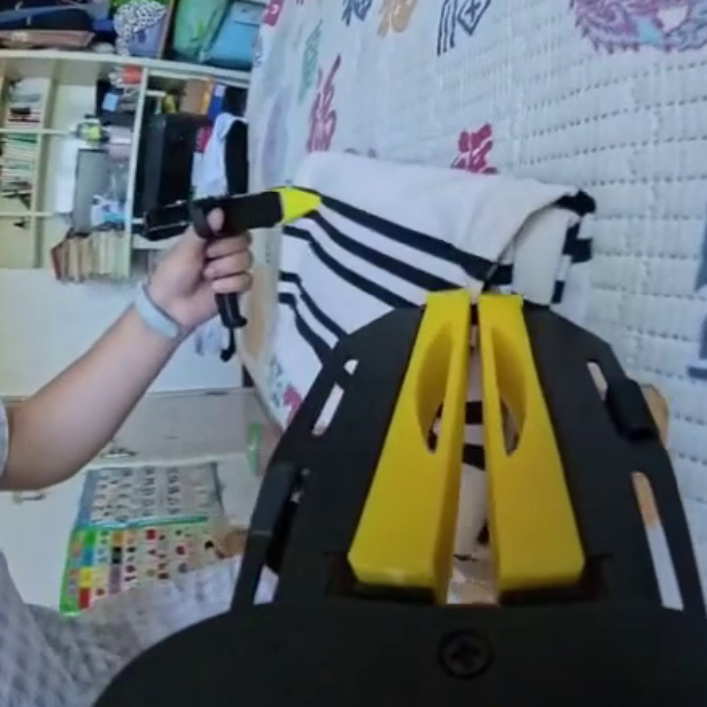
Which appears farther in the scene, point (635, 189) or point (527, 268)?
point (527, 268)

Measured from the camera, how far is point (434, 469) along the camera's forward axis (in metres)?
0.075

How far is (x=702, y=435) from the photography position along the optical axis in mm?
98

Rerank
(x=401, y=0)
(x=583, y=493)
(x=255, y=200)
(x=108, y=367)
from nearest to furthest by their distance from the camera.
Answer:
(x=583, y=493)
(x=401, y=0)
(x=255, y=200)
(x=108, y=367)

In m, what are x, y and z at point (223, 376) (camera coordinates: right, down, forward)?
(-0.859, 0.153, 2.971)

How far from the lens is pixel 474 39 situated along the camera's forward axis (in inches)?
6.80

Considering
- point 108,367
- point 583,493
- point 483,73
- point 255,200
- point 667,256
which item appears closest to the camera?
point 583,493

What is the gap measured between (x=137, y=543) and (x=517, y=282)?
5.974ft

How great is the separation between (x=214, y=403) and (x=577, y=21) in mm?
2891

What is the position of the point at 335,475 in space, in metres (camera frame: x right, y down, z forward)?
(-0.004, 0.021, 0.078)

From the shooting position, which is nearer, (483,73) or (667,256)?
(667,256)

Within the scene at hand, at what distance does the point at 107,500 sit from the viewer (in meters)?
1.762

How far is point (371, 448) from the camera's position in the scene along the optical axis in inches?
3.18

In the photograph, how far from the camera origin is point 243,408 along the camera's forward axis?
2.772 metres

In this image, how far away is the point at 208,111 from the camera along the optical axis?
1.987m

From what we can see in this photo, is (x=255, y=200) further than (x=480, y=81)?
Yes

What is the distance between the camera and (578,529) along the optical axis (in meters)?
0.060

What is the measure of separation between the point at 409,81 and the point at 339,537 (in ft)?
0.804

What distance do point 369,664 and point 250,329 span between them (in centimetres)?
69.6

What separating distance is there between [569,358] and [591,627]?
57mm

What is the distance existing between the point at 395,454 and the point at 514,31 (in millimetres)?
174

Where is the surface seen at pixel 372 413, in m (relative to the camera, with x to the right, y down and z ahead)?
(0.003, 0.011, 0.087)

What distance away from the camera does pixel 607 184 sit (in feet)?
0.389
